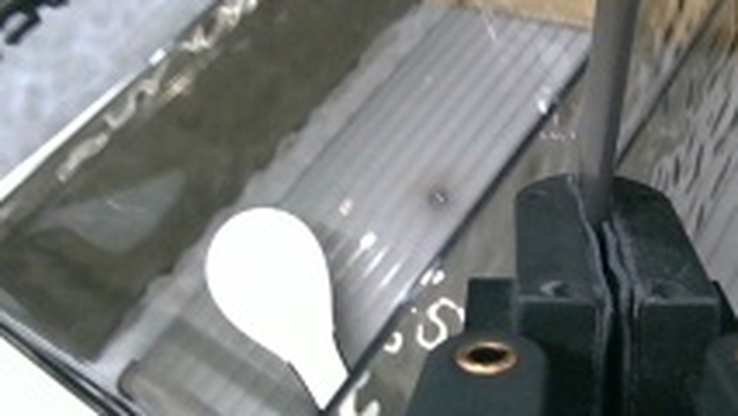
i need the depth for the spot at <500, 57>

34.9 centimetres

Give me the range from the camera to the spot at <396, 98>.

36.1 centimetres

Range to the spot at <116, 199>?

30.8 centimetres

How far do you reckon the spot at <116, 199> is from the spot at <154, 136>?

2.7 centimetres

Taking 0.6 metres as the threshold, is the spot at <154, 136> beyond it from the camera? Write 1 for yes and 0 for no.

0

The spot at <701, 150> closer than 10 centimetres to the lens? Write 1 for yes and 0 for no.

0

